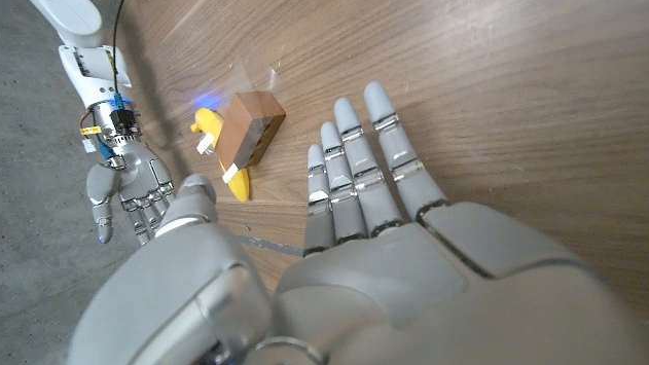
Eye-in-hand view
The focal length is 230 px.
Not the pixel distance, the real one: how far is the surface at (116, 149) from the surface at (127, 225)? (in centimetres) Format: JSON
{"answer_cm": 52.0}
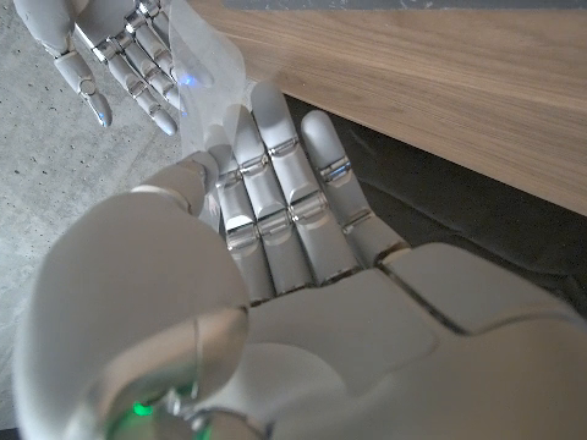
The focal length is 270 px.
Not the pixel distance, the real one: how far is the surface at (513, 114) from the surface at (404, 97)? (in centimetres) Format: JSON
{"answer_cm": 13.4}
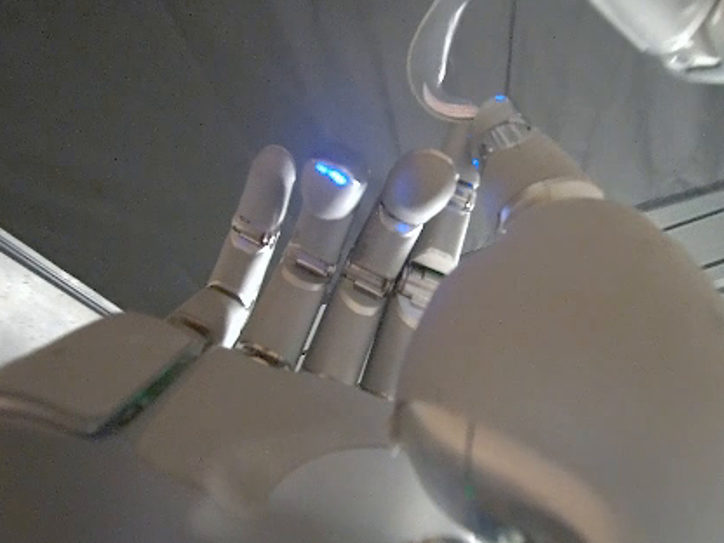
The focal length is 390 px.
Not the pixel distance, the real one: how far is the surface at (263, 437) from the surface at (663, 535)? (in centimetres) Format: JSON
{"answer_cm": 5.4}
